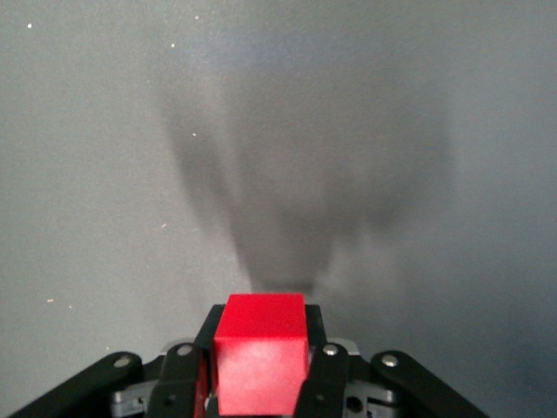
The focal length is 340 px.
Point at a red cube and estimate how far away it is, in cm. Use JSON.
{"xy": [262, 346], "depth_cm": 12.5}
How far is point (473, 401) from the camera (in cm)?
20.1
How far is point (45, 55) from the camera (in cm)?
16.5
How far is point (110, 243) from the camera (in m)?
0.188
